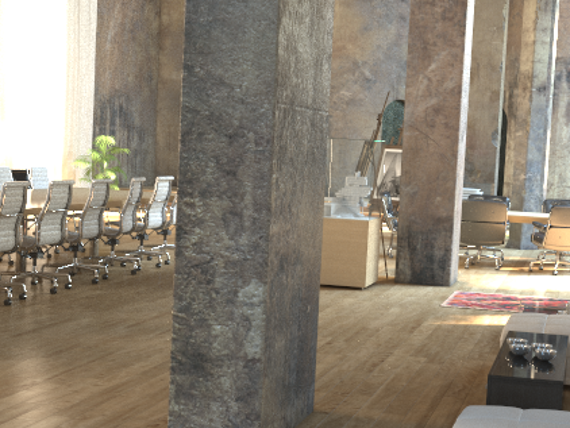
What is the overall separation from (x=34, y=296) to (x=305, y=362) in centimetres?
493

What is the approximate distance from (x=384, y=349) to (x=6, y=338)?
8.81ft

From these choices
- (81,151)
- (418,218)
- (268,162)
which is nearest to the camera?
(268,162)

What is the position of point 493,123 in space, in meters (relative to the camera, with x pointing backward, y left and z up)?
(-19.52, -3.45, 1.49)

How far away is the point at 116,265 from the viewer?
13465mm

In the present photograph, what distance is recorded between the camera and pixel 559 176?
25579mm

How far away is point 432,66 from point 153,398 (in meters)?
7.11

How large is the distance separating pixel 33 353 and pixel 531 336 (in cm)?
324

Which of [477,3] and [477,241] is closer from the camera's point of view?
[477,241]

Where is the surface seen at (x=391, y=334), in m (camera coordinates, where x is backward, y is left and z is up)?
(-9.34, -0.84, -0.95)

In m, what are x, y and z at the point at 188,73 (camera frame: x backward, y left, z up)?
(-5.42, 0.43, 0.63)

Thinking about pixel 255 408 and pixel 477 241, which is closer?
pixel 255 408

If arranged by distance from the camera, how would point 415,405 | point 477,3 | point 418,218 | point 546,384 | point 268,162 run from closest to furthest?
1. point 268,162
2. point 546,384
3. point 415,405
4. point 418,218
5. point 477,3

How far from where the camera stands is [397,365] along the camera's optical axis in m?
8.00

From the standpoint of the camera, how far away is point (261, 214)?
17.6ft

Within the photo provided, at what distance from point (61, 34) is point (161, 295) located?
12563 mm

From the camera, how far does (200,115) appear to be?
5418mm

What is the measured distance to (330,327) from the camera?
31.4 ft

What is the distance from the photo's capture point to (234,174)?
5.39 m

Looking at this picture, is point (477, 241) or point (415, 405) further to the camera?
point (477, 241)

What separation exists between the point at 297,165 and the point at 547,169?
59.6 feet

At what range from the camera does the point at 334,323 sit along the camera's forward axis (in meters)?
9.79

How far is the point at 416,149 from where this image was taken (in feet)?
42.3
